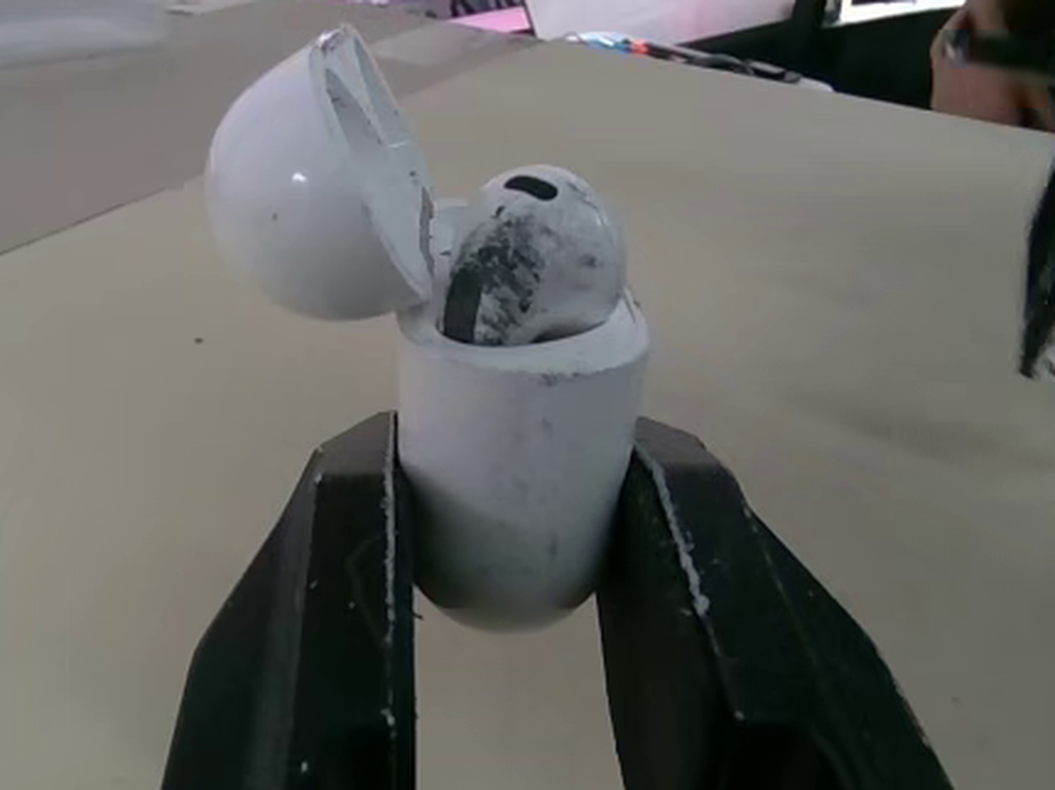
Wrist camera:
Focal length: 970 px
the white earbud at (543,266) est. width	1.3 cm
